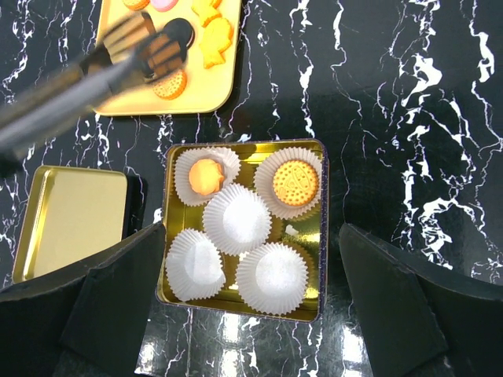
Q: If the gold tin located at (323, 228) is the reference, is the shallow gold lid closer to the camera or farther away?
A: Farther.
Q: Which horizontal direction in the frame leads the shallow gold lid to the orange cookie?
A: Right.
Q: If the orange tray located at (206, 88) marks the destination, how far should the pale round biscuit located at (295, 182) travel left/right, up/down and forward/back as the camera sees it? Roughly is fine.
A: Left: 105 mm, up: 121 mm, forward: 64 mm.
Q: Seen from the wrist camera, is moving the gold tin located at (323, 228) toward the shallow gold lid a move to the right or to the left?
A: Left.
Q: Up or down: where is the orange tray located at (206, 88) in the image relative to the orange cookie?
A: Up.
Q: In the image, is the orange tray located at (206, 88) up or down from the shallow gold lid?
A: Up.
